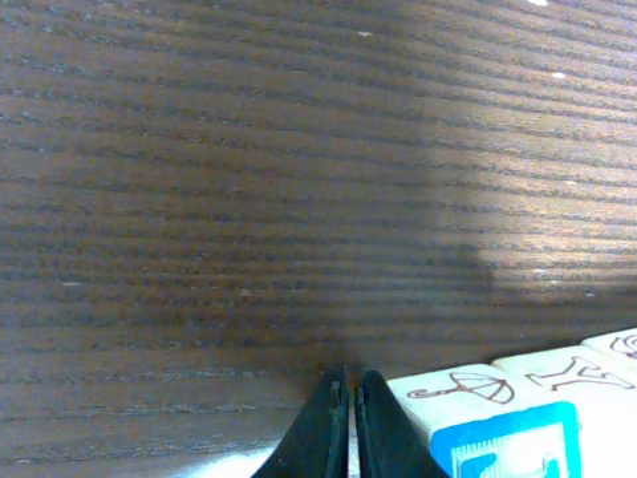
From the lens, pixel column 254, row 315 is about 3.6 in away.
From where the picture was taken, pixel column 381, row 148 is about 3.6 in away.
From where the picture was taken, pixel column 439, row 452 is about 2.9 in away.
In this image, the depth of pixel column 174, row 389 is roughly 3.5 in.
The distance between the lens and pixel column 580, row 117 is 4.1 in.
